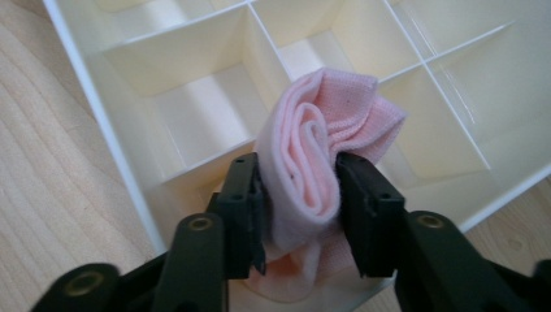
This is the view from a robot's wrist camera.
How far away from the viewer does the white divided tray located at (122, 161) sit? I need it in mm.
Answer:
Looks like 75 mm.
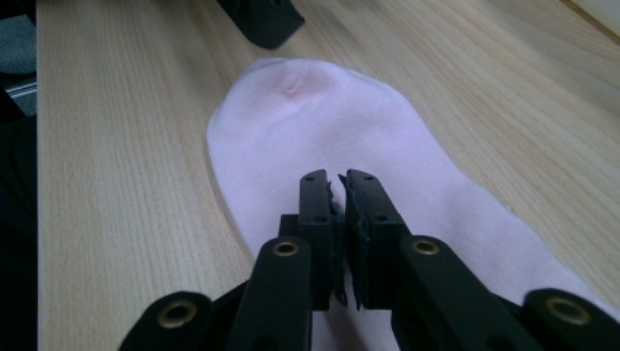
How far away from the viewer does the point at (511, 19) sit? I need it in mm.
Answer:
Looks like 171 mm.
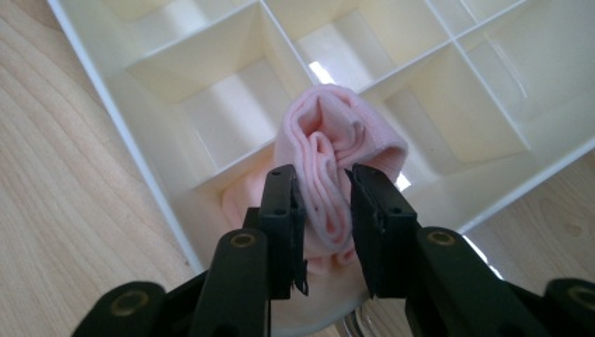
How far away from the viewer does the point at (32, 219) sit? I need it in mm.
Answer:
Looks like 160 mm.
